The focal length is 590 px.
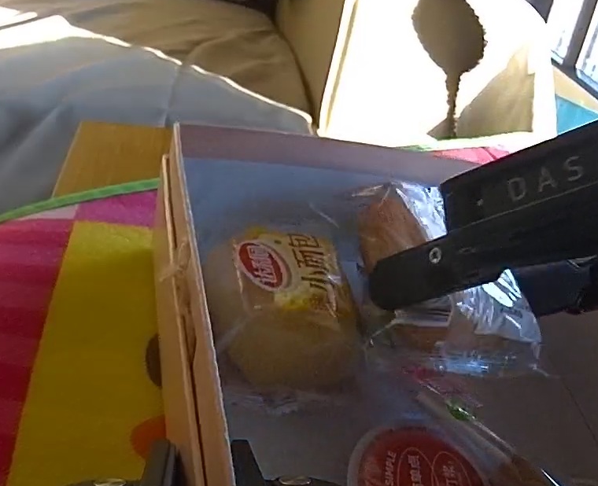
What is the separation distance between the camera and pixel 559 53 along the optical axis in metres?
3.330

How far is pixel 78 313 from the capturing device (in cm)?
22.1

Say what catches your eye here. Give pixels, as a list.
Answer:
- box [195,346]

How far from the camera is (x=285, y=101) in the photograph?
0.713m

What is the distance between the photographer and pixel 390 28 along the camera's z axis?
63.1cm

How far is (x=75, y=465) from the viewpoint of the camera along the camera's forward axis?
0.543 ft

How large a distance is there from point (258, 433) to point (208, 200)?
0.336ft

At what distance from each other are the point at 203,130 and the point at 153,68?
0.505 m

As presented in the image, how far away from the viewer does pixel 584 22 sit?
305.6 cm

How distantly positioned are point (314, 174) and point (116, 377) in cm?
11.8

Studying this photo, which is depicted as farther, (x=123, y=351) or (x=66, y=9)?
(x=66, y=9)

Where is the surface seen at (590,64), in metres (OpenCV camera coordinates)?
(1.780, -1.100, 3.133)

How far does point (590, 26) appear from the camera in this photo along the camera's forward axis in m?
3.065

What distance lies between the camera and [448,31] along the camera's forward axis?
2.084ft

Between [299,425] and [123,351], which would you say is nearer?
[299,425]

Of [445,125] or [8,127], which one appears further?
[445,125]

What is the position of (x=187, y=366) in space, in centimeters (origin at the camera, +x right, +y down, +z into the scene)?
(-2.7, 3.0, 14.0)

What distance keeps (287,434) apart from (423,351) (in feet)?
0.205
